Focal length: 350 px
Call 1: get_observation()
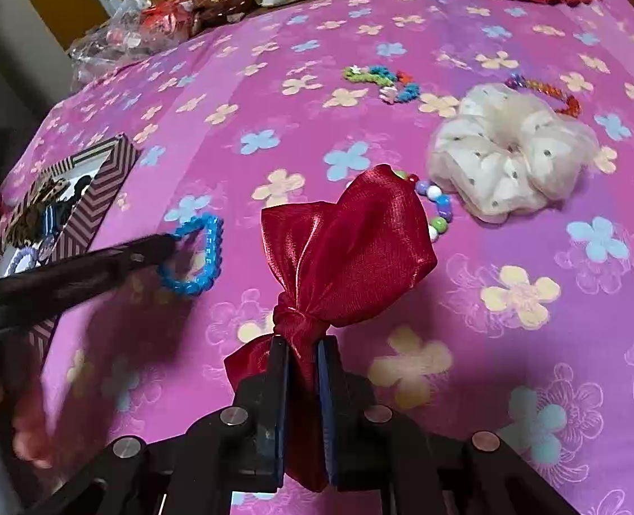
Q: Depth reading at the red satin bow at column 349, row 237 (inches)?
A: 5.0
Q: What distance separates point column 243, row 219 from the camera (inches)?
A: 10.0
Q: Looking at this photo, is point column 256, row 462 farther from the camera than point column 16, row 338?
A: no
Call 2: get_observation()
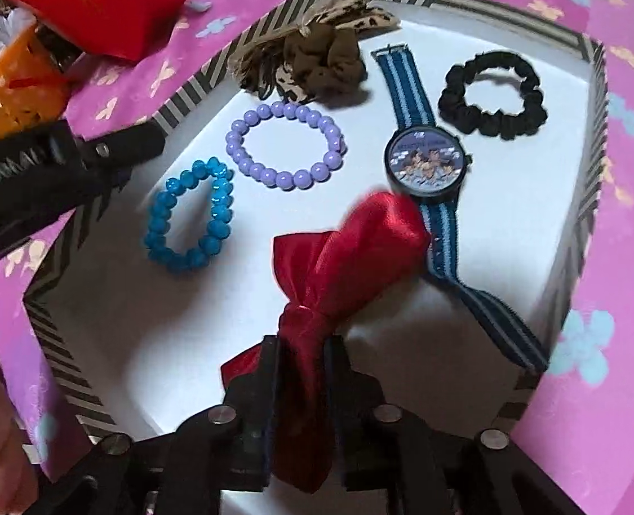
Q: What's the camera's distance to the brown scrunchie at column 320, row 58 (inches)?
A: 6.9
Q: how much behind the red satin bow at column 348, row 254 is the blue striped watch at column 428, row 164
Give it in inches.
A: 1.4
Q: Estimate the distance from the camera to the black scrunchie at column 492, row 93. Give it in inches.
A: 6.8
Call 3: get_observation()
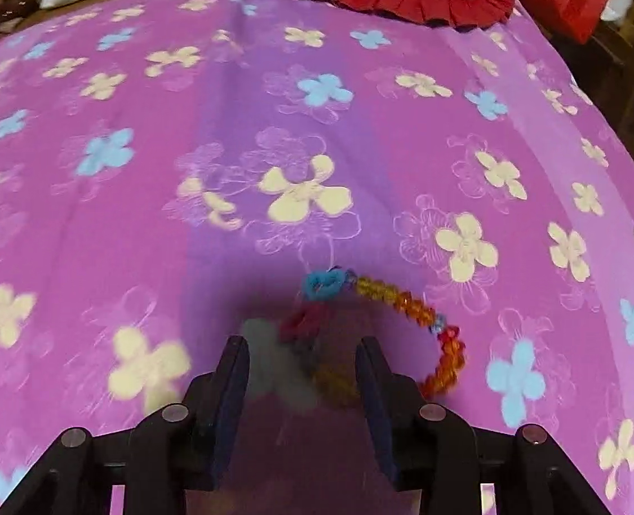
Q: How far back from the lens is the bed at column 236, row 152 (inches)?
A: 7.3
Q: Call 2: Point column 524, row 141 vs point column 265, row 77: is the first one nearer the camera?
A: yes
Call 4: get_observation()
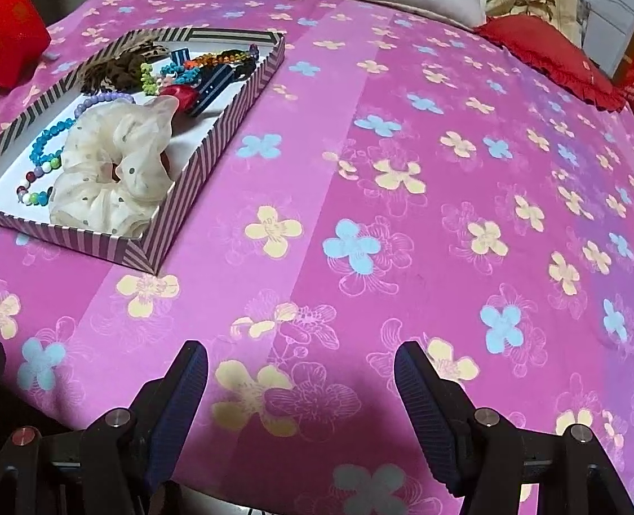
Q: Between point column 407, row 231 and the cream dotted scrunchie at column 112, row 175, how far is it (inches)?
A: 8.5
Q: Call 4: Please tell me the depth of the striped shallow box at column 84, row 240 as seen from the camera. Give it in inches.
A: 6.9
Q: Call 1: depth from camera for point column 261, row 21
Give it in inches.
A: 22.0
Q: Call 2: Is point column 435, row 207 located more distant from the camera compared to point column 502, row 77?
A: no
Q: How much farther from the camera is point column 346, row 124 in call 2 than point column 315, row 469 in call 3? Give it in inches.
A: 2.7
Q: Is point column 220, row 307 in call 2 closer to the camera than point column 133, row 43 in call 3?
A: yes
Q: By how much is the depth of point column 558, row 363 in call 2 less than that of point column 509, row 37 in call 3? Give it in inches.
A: 8.1
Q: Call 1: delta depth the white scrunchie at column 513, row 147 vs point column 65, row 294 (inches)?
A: 2.6
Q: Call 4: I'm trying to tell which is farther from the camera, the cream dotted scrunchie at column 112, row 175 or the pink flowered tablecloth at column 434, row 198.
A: pink flowered tablecloth
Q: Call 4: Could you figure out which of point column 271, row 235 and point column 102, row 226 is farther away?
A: point column 271, row 235
